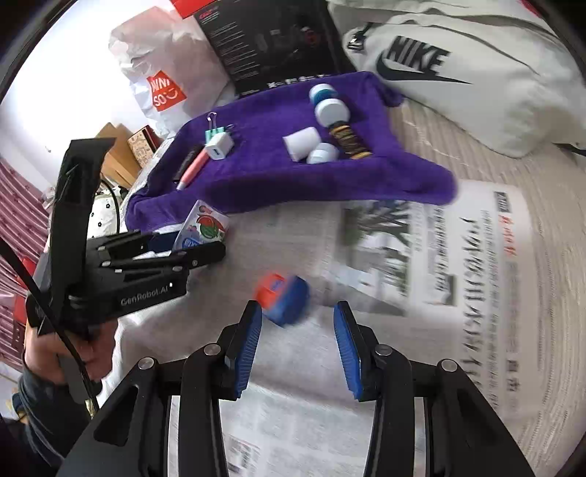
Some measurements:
Operator: Can you tell if the spot at pixel x=397, y=254 is more than 0.062 m away from the camera? Answer yes or no.
Robot: Yes
Operator: Depth check: which is nearer the camera, the spot at pixel x=121, y=158 or the spot at pixel x=291, y=151?
Robot: spot at pixel x=291, y=151
Operator: The spot at pixel x=315, y=262 to the spot at pixel x=113, y=165, how far in m?
Robot: 1.004
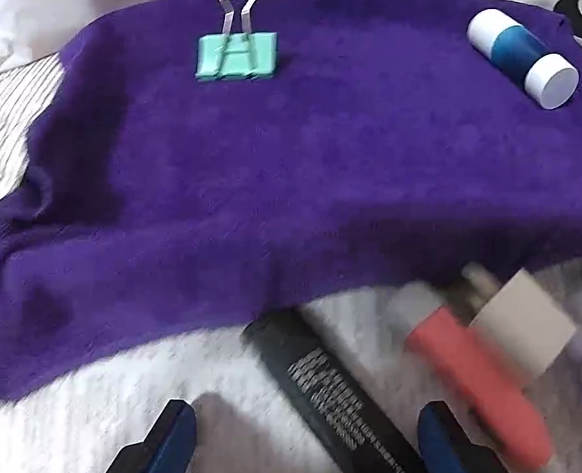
Operator: Can you tell if the spot at pixel x=127, y=404 is more than 0.2 m away from the camera? Answer yes or no.
Robot: No
Operator: Depth check: which is nearer the camera, the spot at pixel x=514, y=398 or the spot at pixel x=283, y=197?
Robot: spot at pixel x=514, y=398
Operator: The spot at pixel x=136, y=62 to the spot at pixel x=283, y=197, how far in m?
Robot: 0.146
